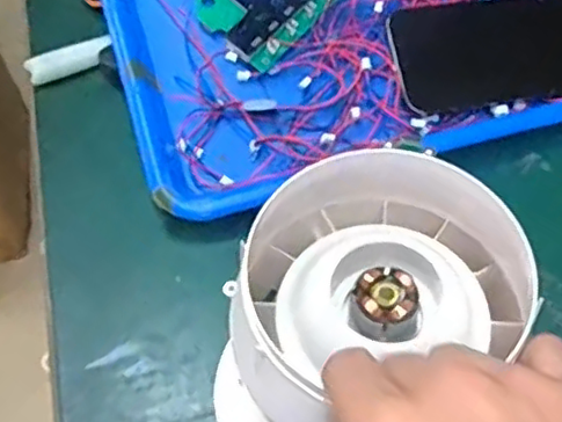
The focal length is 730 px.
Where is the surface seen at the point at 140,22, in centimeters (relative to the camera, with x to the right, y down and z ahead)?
(-8.5, -11.5, 44.4)

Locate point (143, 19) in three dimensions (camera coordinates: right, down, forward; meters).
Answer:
(-0.085, -0.118, 0.447)

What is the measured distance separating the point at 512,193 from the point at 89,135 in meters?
0.260

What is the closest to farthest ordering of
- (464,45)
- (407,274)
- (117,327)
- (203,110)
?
(407,274), (117,327), (203,110), (464,45)

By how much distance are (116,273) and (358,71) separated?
0.613 feet

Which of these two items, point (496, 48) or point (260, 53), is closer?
point (260, 53)

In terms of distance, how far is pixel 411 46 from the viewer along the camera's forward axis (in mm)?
446

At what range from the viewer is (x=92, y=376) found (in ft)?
1.196

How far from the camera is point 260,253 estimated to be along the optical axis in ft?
1.112

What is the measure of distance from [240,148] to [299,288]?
0.426 feet

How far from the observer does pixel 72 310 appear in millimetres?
383

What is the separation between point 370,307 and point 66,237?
0.606ft

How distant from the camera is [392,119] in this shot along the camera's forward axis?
43.9 cm

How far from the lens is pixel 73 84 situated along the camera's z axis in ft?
1.568

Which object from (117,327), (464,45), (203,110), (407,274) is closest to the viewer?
(407,274)

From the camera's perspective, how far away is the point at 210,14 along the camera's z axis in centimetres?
44.4

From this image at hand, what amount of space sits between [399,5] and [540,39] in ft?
0.372

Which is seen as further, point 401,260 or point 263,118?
point 263,118

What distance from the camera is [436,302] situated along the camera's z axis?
31.0cm

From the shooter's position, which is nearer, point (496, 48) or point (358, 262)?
point (358, 262)

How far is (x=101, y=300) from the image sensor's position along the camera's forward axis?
0.388 meters

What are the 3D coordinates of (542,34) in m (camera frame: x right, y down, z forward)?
(0.183, -0.124, 0.497)

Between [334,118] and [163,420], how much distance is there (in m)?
0.197
